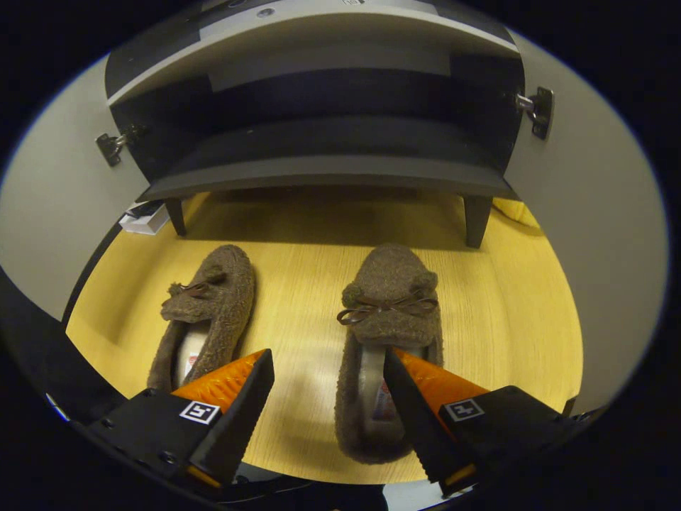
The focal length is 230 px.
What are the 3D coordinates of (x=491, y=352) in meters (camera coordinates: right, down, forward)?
(0.167, 0.117, 0.184)

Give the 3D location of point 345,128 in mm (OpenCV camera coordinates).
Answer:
(11, -217, 291)

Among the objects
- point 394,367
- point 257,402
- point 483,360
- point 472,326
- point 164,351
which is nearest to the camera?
point 257,402

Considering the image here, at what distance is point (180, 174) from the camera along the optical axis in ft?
0.801

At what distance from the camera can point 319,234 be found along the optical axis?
30.8 centimetres

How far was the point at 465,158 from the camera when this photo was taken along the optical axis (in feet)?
0.694

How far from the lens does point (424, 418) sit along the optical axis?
0.217 feet

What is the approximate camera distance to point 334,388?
7.06 inches

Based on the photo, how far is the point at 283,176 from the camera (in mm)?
205

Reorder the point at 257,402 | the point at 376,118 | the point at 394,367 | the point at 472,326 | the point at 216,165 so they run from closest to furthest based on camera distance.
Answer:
the point at 257,402 → the point at 394,367 → the point at 472,326 → the point at 216,165 → the point at 376,118

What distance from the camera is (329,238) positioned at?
11.91 inches

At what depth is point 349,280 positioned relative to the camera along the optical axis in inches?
10.20

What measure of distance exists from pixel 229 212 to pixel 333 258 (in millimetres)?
221

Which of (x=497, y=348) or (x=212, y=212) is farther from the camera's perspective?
(x=212, y=212)

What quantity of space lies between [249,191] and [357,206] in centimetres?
21.7

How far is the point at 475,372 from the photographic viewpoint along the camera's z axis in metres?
0.173

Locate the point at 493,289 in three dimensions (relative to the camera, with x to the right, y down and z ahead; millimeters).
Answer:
(192, 46, 235)

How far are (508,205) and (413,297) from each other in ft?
0.950

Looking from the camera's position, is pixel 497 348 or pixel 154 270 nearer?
pixel 497 348

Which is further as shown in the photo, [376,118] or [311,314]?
[376,118]

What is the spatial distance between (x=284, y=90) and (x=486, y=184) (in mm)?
406

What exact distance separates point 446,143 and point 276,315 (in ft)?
1.056

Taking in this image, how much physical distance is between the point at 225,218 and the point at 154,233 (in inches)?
6.82
